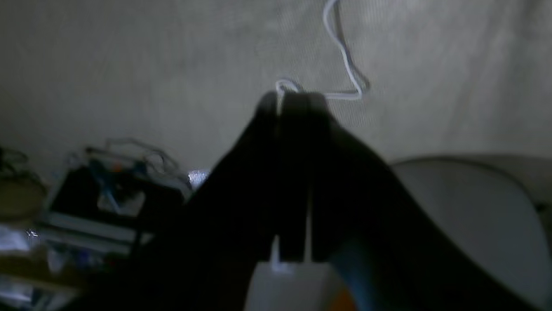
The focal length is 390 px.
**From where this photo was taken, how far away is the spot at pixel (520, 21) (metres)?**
0.655 metres

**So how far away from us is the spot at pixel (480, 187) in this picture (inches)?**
40.1 inches

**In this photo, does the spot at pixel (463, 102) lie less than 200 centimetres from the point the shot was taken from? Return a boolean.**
true

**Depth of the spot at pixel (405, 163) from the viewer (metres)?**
1.106 metres

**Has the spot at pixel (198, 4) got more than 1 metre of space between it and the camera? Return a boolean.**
false

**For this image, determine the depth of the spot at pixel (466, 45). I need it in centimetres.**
72.6 centimetres

